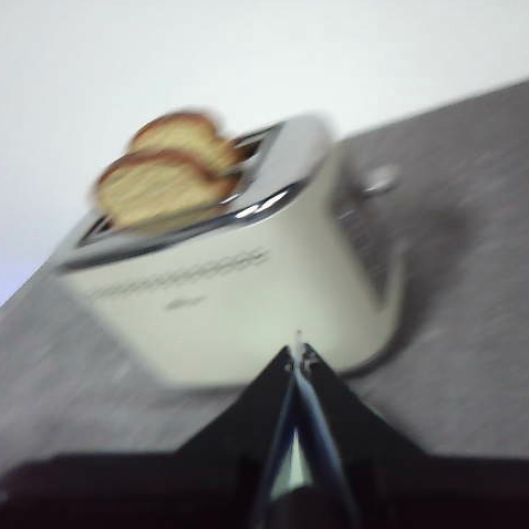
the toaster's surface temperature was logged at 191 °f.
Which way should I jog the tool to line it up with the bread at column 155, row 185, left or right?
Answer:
With respect to the fingers, the bread at column 155, row 185 is located on the left.
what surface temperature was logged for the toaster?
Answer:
it was logged at 191 °f.
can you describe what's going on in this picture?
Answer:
a cream toaster with a shiny metal top sits on a grey surface, with two slices of bread poking out of it. dark gripper fingers reach in from the bottom edge, and the background is a plain pale white. the whole shot is tilted and a bit blurry.
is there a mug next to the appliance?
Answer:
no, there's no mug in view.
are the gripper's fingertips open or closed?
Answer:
closed, or very nearly
